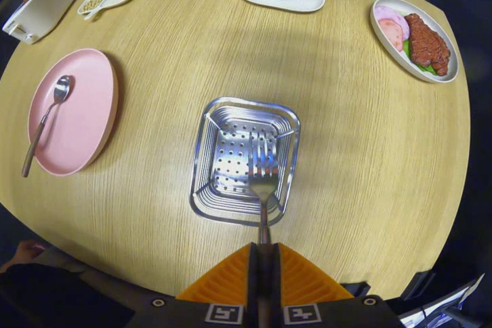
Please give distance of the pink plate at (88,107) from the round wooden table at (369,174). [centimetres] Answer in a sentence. The pink plate and the round wooden table are 42cm apart.
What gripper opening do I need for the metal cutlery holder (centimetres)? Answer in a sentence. Side to side, the width of the metal cutlery holder is about 12cm.
